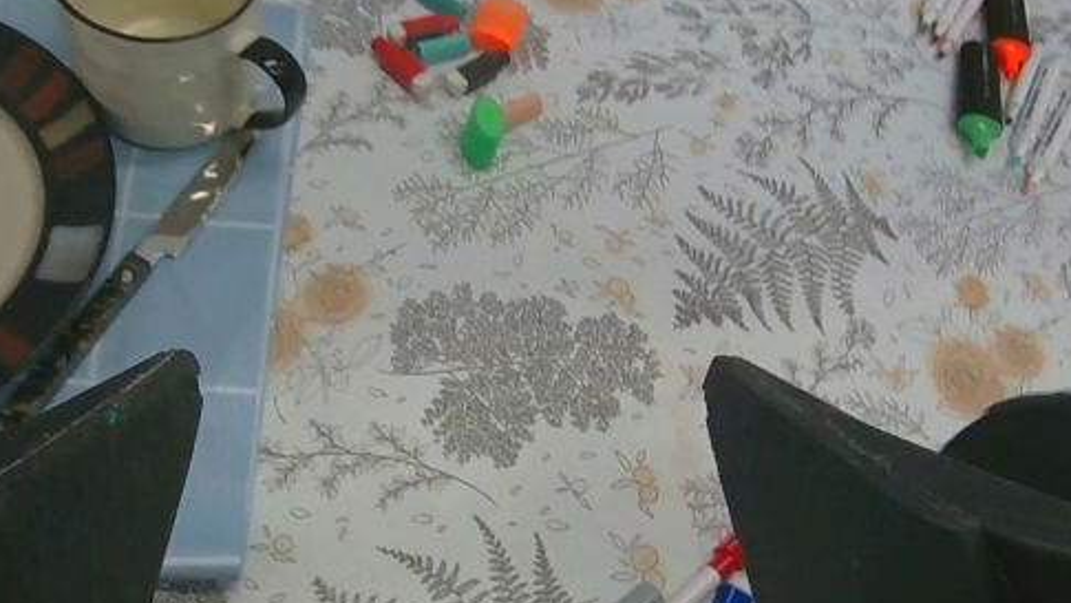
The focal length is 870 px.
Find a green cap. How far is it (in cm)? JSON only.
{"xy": [484, 129], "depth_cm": 43.4}
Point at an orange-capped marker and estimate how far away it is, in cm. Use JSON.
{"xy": [500, 20], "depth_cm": 48.6}
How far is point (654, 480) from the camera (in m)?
0.396
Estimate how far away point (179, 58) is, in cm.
35.8
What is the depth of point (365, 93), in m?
0.464
